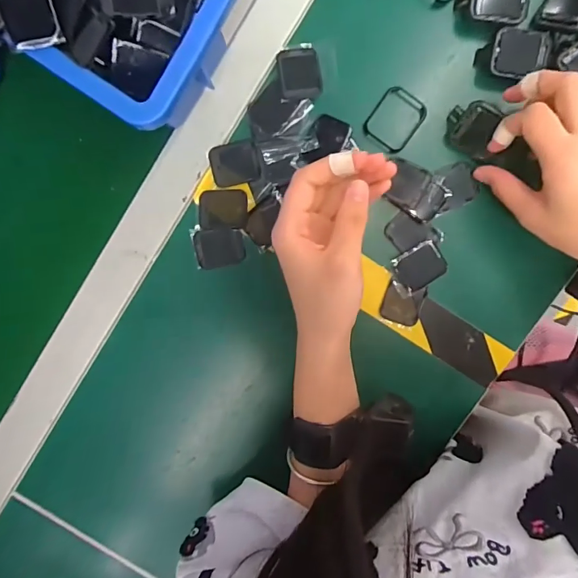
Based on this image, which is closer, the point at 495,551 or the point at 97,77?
the point at 495,551

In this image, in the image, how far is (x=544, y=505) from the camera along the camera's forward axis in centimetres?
22.0

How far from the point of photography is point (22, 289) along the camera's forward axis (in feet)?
1.945

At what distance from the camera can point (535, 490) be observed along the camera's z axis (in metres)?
0.230

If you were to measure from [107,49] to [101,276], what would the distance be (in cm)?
16.9

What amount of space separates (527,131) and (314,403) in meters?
0.234

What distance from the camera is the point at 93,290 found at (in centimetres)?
35.1

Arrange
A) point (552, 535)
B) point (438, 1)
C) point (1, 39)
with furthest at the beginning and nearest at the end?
1. point (438, 1)
2. point (1, 39)
3. point (552, 535)

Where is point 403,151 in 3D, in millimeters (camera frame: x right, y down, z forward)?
(92, -111, 336)

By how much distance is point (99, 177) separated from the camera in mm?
633

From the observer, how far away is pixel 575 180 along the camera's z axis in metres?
0.265

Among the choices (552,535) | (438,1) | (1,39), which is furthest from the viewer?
(438,1)

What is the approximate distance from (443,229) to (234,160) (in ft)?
0.590

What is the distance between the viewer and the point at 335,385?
286 millimetres

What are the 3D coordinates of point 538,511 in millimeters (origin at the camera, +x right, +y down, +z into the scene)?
(131, 117, 219)

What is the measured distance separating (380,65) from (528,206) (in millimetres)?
157

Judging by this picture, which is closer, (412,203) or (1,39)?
(1,39)

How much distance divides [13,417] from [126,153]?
1.402 ft

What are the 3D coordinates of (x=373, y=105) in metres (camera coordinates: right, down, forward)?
(0.067, -0.146, 0.331)

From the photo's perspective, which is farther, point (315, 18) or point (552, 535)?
point (315, 18)

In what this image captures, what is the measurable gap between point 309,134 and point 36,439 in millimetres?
356

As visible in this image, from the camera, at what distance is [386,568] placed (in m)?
0.221

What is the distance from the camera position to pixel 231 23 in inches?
12.53
